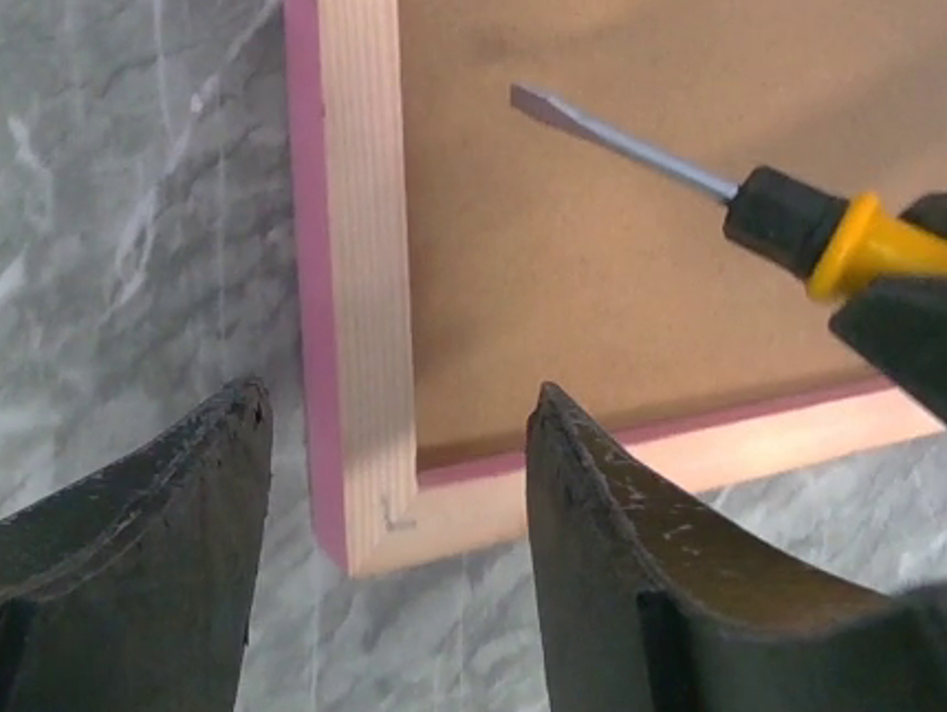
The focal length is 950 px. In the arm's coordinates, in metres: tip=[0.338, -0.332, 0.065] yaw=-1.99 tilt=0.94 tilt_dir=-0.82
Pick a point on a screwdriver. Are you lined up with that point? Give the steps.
Screwdriver: at (820, 234)
Spot straight below the gripper: (333, 373)
Offset right in the image ≈ 0.054 m
Offset up in the image ≈ 0.025 m
Image right, in the arm's axes = (cos(yaw), sin(yaw)) = (cos(-1.99), sin(-1.99)) = (-0.407, -0.913)
Image up, in the arm's axes = (-sin(yaw), cos(yaw)) = (0.913, -0.407)
Move = offset right * image right + offset up * image up = 0.054 * (-0.407, -0.913) + 0.025 * (0.913, -0.407) = (0.001, -0.059) m
Target = tip + move = (0.338, -0.332) + (0.001, -0.059) = (0.339, -0.391) m
Length of the move = sqrt(0.001^2 + (-0.059)^2) = 0.059 m
Lined up (within 0.02 m)? 0.059 >= 0.02, so no
